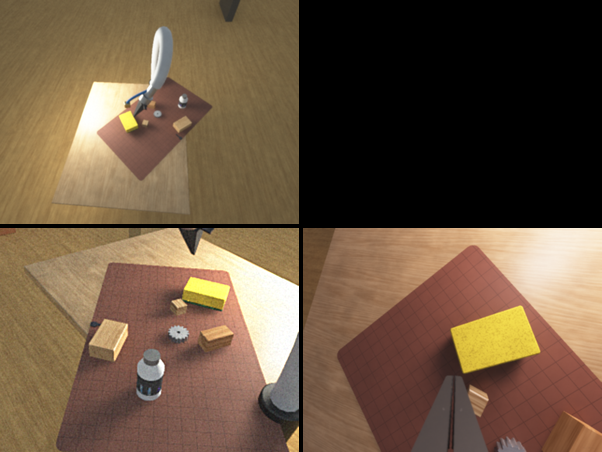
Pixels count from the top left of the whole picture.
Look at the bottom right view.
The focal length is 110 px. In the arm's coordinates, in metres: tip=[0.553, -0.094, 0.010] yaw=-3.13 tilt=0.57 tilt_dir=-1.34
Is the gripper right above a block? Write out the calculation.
Block: at (477, 399)
Spot straight below the gripper: (463, 362)
Gap right in the image: about 0.023 m
Gap up in the image: about -0.057 m
Image right, in the arm's axes = (cos(yaw), sin(yaw)) = (cos(-3.13), sin(-3.13)) = (-1.000, -0.012)
Image up, in the arm's axes = (-sin(yaw), cos(yaw)) = (0.012, -1.000)
Move = gap right * image right + gap up * image up = 0.023 * (-1.000, -0.012) + (-0.057) * (0.012, -1.000) = (-0.024, 0.057) m
Goal = tip + move = (0.553, -0.094) + (-0.024, 0.057) = (0.529, -0.037) m
Length of the move = sqrt((-0.024)^2 + 0.057^2) = 0.062 m
Lined up (within 0.02 m)? 0.062 >= 0.02, so no
